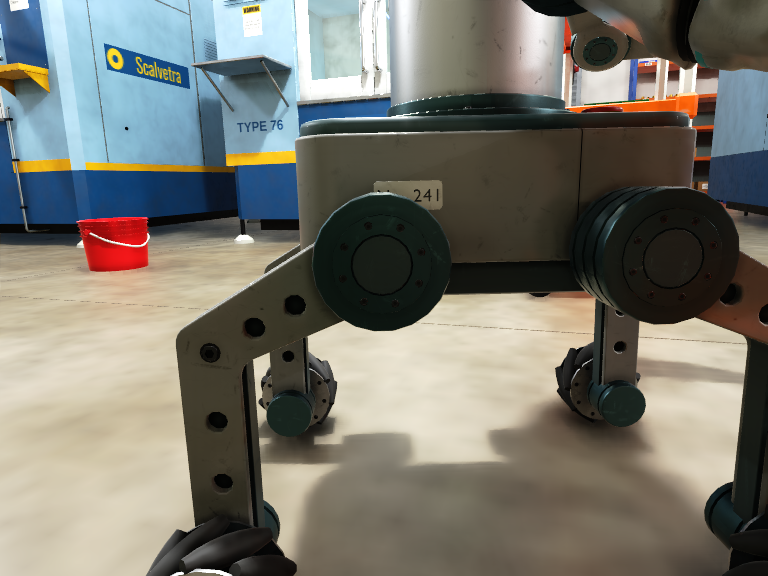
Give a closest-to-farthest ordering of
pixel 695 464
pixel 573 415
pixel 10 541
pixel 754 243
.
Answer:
pixel 10 541 < pixel 695 464 < pixel 573 415 < pixel 754 243

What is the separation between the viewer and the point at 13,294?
5.937 feet

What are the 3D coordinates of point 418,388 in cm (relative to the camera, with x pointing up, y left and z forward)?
(-17.4, -6.0, 88.7)

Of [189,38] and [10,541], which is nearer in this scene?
[10,541]

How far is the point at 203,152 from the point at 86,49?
3.868ft

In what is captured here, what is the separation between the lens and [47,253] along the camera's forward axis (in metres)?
2.992

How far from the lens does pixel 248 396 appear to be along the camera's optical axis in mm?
384

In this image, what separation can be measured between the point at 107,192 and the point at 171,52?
4.146 feet

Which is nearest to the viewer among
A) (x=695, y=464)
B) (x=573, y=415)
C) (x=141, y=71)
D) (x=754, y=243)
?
(x=695, y=464)

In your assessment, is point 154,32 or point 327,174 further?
point 154,32

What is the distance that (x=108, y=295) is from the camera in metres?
1.747

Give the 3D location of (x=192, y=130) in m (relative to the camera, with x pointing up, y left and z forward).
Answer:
(1.264, 1.536, 4.110)

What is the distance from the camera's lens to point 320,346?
44.59 inches

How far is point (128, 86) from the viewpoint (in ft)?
11.462

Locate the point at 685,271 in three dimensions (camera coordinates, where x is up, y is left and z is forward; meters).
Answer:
(0.011, -0.192, 0.326)

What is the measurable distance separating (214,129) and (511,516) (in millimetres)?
4433

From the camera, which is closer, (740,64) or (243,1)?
(740,64)

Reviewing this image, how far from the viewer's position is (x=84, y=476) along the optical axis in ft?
2.108

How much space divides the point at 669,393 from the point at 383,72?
2412 mm

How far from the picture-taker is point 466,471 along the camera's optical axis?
63.0cm

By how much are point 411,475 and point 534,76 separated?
1.510 feet

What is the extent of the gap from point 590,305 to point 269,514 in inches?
47.34

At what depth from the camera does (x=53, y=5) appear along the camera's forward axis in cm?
300.0
